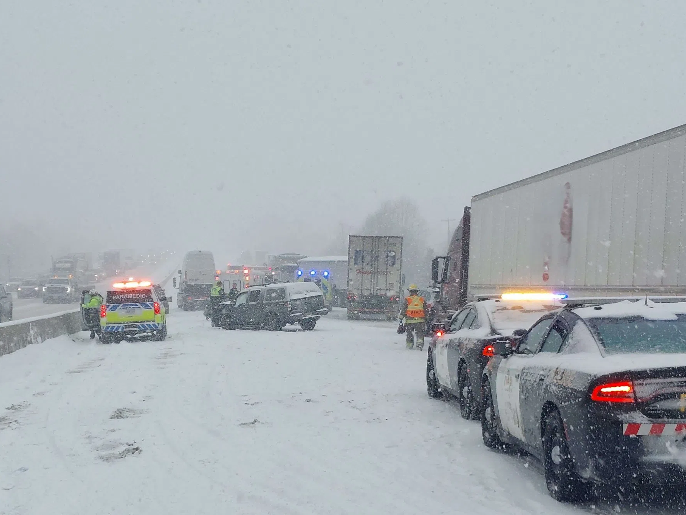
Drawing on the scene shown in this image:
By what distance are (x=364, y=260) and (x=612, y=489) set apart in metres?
35.5

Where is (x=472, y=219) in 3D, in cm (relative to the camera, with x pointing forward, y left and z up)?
(2624, -342, 97)

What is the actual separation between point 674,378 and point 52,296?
62.2 meters

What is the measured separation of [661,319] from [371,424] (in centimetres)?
489

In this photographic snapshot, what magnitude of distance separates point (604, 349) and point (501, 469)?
6.53 feet

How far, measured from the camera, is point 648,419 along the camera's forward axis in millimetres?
6895

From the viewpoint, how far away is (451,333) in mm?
13869

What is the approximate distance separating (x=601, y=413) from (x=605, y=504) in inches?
42.7

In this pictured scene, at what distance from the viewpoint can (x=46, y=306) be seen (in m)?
62.6

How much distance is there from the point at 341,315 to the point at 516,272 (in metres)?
28.1

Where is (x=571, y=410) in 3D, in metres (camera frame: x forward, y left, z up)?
(7.37, -1.72, -1.15)

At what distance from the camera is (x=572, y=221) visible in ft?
63.0

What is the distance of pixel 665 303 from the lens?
335 inches

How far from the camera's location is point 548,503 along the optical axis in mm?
7703

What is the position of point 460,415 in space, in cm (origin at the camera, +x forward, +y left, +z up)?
(1280, -154, -207)

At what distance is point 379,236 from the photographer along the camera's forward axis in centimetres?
4171

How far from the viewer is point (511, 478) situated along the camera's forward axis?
8725 millimetres

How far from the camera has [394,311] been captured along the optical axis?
43.3 metres
